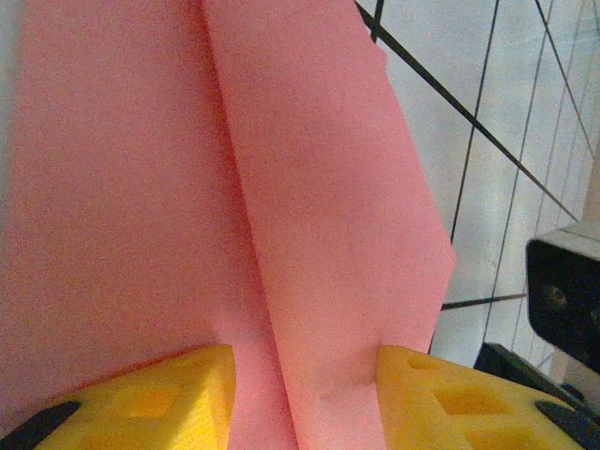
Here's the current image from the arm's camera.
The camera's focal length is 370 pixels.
Q1. how far is it the surface at (186, 173) to the surface at (292, 82)
Use centimeters. Roughly is fine. Return JSON.
A1. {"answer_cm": 4}

Q2. Depth reading at the surface at (555, 162) (centimeters)? Roughly is fine. Return JSON.
A2. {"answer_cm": 36}

Q3. Verify: the surface at (85, 167) has smaller depth from the camera than the surface at (545, 64). Return JSON.
A3. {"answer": true}

Q4. Checking: how far is the surface at (234, 52) from my camera right now (centimeters)? Roughly is fine. Return JSON.
A4. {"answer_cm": 8}

Q5. What depth would a depth sensor at the camera report for the surface at (292, 82) (centimeters)? Roughly is fine. Return JSON.
A5. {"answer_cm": 10}

Q6. Quick one: depth of the surface at (186, 173) (centimeters)? Roughly is fine. Return JSON.
A6. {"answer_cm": 8}

